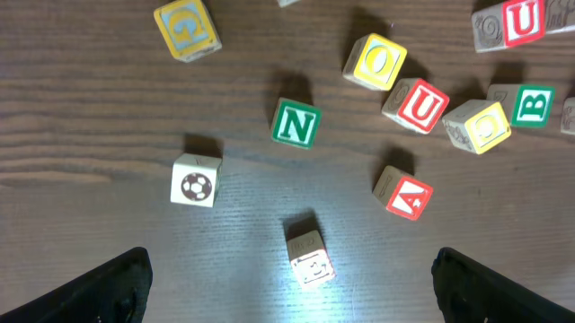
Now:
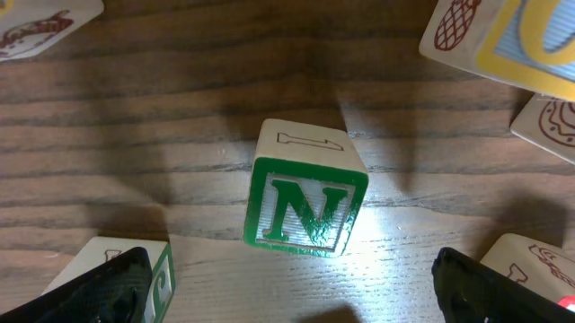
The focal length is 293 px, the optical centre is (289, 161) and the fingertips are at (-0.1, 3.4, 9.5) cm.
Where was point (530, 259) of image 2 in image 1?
[402, 178]
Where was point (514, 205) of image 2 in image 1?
[388, 150]
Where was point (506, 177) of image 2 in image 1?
[383, 135]
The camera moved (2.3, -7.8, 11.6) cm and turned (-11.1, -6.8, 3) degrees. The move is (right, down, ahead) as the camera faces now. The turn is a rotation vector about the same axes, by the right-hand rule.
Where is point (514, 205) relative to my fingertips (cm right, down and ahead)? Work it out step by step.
Match in image 1: (388, 150)
Lens distortion: small
With the camera's turn undone = (388, 150) rotated by (11.1, 6.8, -3) degrees = (430, 83)
Parallax in y = 83 - 205 = -122 px
Pixels from centre = 83 - 161 = -78 px
Depth = (focal length * move down - pixels from centre * move ahead) / parallax = (293 * (-7.8) - (-78) * 11.6) / (-122) = (-2285.4 - (-904.8)) / (-122) = -1380.6 / (-122) = 11.3 cm
Right of the camera = (x - centre x) * depth / focal length = (514 - 289) * 11.3 / 293 = 8.7 cm
Down from the camera = (y - centre y) * depth / focal length = (205 - 161) * 11.3 / 293 = 1.7 cm
Offset = (right, down, depth) - fingertips = (8.7, 1.7, 11.3) - (-0.1, 3.4, 9.5) = (8.8, -1.7, 1.8) cm
Between the fingers? no
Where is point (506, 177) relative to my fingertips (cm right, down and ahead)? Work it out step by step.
Match in image 1: (383, 135)
Lens distortion: small
With the camera's turn undone = (383, 135) rotated by (11.1, 6.8, -3) degrees = (425, 67)
Parallax in y = 67 - 177 = -110 px
Pixels from centre = 67 - 161 = -94 px
Depth = (focal length * move down - pixels from centre * move ahead) / parallax = (293 * (-7.8) - (-94) * 11.6) / (-110) = (-2285.4 - (-1090.4)) / (-110) = -1195 / (-110) = 10.9 cm
Right of the camera = (x - centre x) * depth / focal length = (506 - 289) * 10.9 / 293 = 8.1 cm
Down from the camera = (y - centre y) * depth / focal length = (177 - 161) * 10.9 / 293 = 0.6 cm
Offset = (right, down, depth) - fingertips = (8.1, 0.6, 10.9) - (-0.1, 3.4, 9.5) = (8.2, -2.8, 1.4) cm
Between the fingers? no
